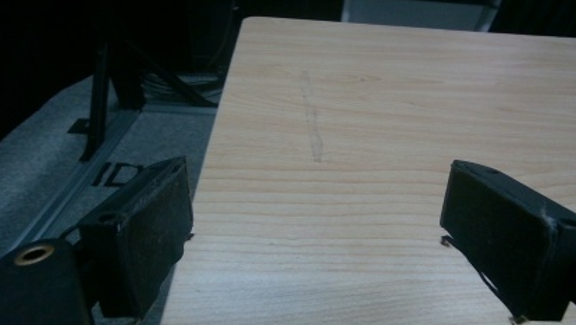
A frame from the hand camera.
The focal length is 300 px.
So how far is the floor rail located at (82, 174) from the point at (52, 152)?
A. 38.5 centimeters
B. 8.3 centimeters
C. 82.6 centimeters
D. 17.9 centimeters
D. 17.9 centimeters
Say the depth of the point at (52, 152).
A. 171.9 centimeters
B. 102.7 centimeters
B. 102.7 centimeters
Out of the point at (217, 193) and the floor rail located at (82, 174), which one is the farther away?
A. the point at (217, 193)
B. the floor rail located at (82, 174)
B. the floor rail located at (82, 174)
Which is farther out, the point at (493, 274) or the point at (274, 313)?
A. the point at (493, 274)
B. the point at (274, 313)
B. the point at (274, 313)
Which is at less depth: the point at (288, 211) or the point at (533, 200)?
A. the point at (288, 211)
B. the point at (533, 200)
B. the point at (533, 200)
